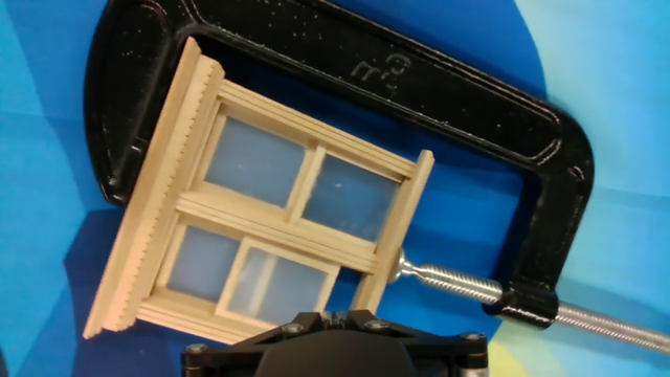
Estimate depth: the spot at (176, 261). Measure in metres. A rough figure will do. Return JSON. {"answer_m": 0.27}
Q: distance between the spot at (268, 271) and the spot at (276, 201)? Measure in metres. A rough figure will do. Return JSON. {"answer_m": 0.04}
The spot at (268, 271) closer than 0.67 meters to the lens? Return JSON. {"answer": true}
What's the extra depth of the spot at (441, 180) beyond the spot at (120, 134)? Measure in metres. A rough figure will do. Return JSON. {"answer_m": 0.06}
